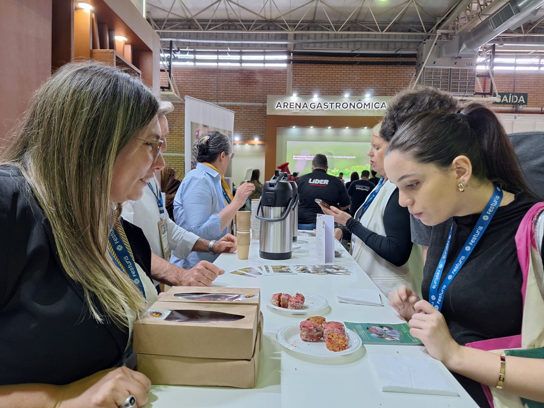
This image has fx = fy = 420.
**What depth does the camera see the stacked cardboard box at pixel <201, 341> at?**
~69.2 cm.

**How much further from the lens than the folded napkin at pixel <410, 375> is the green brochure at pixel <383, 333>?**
~16.5 cm.

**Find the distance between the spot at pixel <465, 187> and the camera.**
~95.0 cm.

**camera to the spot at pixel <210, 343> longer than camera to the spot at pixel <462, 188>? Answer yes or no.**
No.

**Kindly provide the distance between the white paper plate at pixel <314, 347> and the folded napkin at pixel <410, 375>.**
~19.1 cm.

